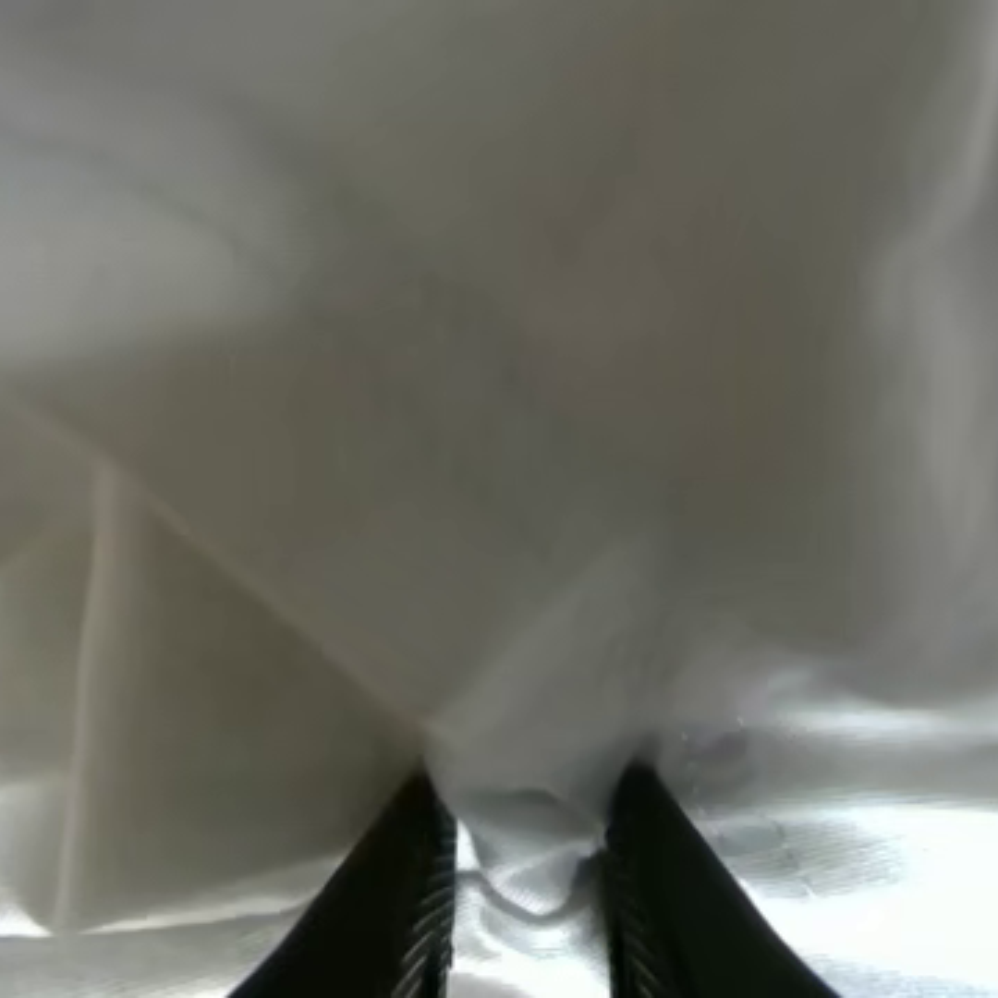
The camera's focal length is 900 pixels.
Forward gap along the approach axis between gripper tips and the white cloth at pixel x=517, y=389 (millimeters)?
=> I'd say 9 mm.
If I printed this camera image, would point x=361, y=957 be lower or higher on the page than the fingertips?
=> In the camera image, point x=361, y=957 appears lower than the fingertips.
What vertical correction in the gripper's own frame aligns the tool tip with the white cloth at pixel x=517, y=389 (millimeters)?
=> Go 45 mm up.
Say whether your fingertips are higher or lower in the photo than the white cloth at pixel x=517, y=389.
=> In the photo, the fingertips appear lower than the white cloth at pixel x=517, y=389.
